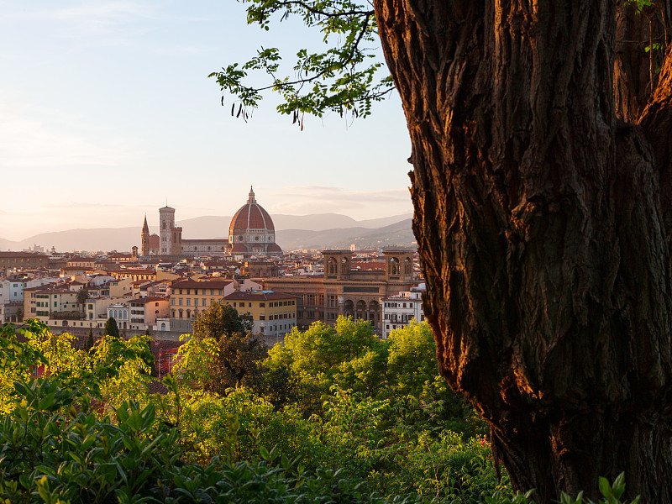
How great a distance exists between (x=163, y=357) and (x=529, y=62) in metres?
27.0

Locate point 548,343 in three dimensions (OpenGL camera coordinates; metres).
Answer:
(0.74, -0.32, -2.38)

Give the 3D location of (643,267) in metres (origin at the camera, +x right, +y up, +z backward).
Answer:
(1.09, -0.06, -2.43)

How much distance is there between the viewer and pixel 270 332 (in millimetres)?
55188

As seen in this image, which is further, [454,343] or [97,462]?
[454,343]

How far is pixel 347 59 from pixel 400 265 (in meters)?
59.8

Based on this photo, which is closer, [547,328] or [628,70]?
[547,328]

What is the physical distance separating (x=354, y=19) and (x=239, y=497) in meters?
3.88

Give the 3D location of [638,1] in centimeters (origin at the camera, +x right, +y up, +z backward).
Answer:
(134, 111, -304)

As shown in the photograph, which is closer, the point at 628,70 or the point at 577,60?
the point at 577,60

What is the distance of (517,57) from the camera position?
7.34ft

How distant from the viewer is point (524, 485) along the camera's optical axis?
2.75 metres

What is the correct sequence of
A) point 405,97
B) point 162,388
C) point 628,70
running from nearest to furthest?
point 405,97 < point 628,70 < point 162,388

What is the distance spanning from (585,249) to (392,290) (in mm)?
61068

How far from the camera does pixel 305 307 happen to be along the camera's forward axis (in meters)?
66.0

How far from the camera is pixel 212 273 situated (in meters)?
77.8

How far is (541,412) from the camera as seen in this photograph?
253cm

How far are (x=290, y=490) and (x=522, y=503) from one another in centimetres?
83

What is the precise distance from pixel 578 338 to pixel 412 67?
112cm

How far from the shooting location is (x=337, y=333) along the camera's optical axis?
22828mm

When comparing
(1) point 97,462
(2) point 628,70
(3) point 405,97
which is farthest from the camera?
(2) point 628,70

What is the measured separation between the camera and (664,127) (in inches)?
101

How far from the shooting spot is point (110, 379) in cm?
864
